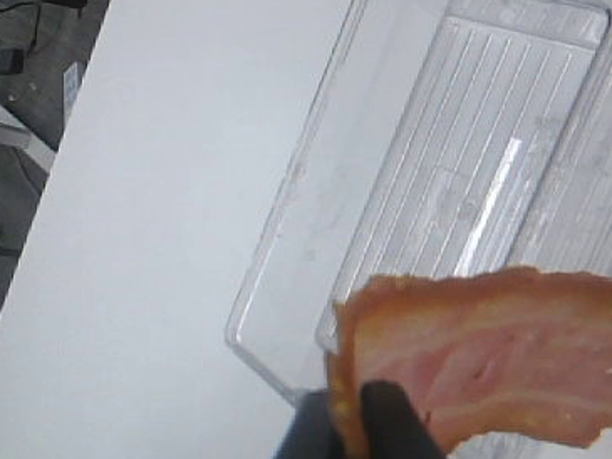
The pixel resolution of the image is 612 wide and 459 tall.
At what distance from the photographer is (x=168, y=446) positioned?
19.61 inches

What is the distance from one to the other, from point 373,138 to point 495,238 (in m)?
0.091

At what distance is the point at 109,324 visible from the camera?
1.873 feet

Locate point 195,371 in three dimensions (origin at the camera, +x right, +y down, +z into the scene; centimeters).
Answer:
(-6.4, 8.3, 49.1)

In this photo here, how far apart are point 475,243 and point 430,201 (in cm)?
3.4

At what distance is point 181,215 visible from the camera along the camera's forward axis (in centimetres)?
53.0

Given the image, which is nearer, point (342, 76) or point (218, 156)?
point (342, 76)

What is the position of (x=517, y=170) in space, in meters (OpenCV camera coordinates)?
(0.087, -0.025, 0.343)

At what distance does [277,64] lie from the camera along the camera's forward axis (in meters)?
0.483

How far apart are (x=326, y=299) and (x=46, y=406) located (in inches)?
11.78

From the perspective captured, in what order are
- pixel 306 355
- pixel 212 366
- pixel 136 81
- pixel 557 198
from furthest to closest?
pixel 136 81
pixel 212 366
pixel 306 355
pixel 557 198

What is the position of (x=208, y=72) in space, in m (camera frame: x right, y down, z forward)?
(-0.061, -0.099, 0.534)

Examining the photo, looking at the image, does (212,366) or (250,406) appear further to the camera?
(212,366)

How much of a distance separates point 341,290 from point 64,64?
218.2cm

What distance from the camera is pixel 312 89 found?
0.455 meters

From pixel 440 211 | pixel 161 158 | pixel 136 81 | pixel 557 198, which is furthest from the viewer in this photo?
pixel 136 81

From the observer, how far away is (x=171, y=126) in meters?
0.557

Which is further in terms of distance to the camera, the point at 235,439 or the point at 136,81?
the point at 136,81

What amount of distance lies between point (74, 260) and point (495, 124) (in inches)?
14.70

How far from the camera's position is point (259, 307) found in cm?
39.7

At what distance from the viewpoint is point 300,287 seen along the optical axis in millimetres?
412

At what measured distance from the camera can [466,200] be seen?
36.1cm

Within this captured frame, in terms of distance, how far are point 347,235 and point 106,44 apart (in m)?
0.327
